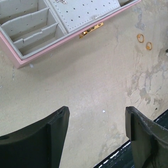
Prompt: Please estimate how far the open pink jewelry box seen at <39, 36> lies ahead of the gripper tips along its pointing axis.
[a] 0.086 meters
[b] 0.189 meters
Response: a

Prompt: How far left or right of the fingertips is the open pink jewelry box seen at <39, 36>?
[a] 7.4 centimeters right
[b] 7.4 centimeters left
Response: b

